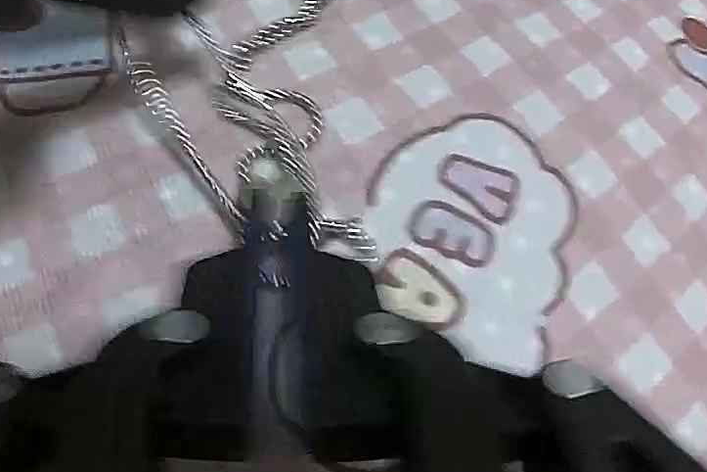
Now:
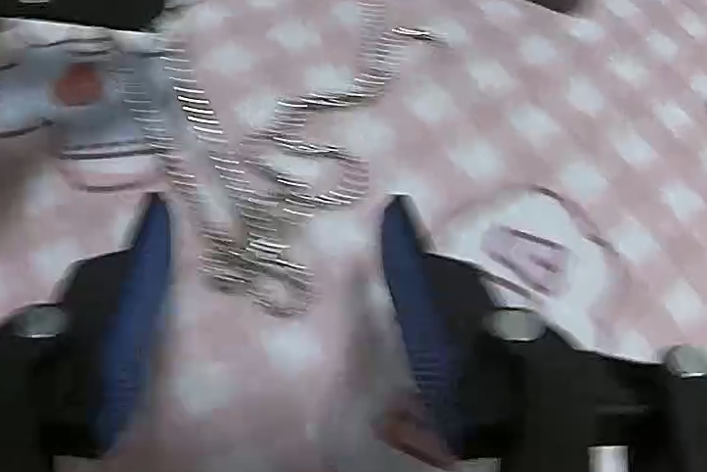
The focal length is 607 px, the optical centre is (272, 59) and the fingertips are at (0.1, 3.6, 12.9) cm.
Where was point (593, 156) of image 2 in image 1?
[548, 89]
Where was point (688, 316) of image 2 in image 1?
[651, 253]
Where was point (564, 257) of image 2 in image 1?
[519, 187]
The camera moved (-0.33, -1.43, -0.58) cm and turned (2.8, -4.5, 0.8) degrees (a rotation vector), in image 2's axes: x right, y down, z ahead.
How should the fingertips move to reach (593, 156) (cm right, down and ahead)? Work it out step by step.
Match in image 1: (548, 89)
Lens distortion: too large to triangulate
Depth ≈ 16.5 cm
Right of the camera ≈ 9.8 cm
Down from the camera ≈ 3.0 cm
From the fingertips = (right, down, depth) − fingertips = (9.8, 3.0, 16.5) − (0.1, 3.6, 12.9) = (9.7, -0.6, 3.6) cm
Between the fingers? no
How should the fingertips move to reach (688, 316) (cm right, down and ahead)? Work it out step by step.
Match in image 1: (651, 253)
Lens distortion: too large to triangulate
Depth ≈ 12.5 cm
Right of the camera ≈ 11.3 cm
Down from the camera ≈ 7.0 cm
From the fingertips = (right, down, depth) − fingertips = (11.3, 7.0, 12.5) − (0.1, 3.6, 12.9) = (11.2, 3.4, -0.4) cm
Between the fingers? no
